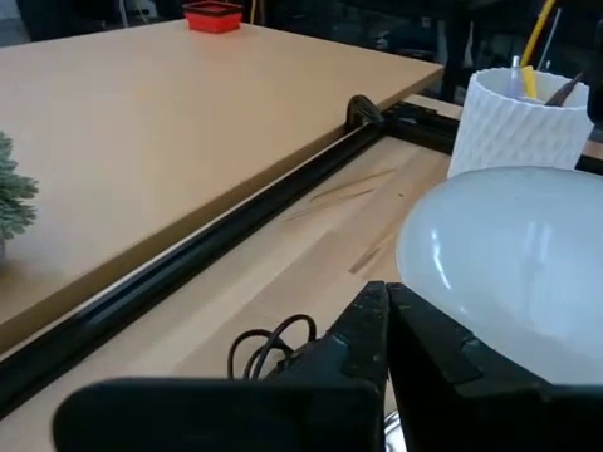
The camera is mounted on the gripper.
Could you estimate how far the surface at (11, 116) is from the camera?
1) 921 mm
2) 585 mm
2
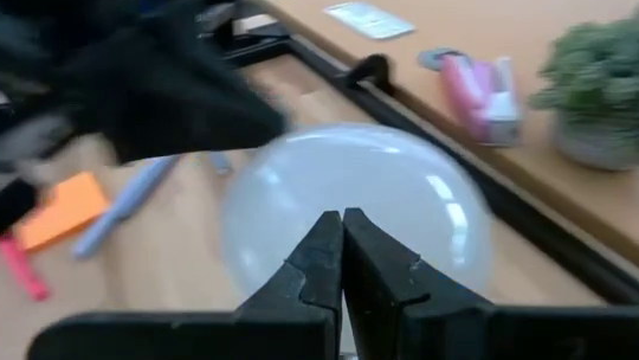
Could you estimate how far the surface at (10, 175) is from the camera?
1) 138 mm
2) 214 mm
1
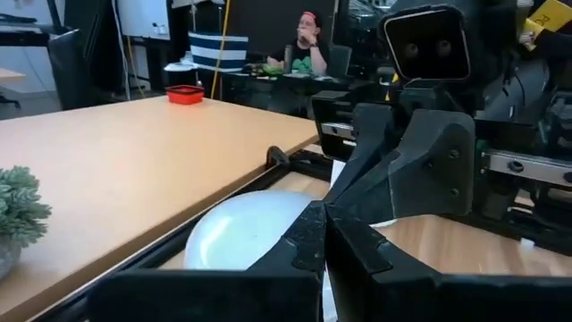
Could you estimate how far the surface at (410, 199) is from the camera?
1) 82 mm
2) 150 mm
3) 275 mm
2
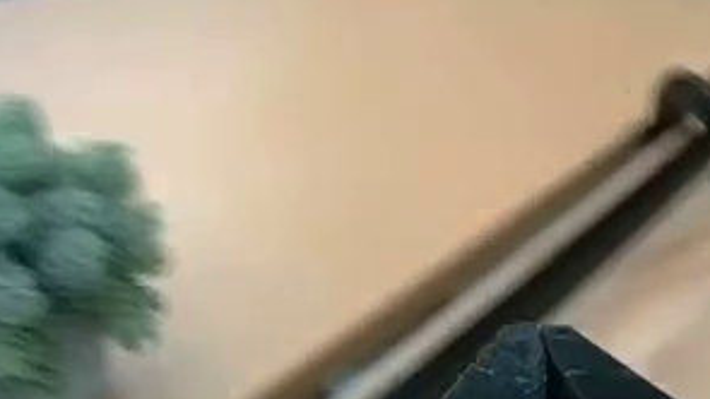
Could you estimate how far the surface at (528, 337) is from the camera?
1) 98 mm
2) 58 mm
1
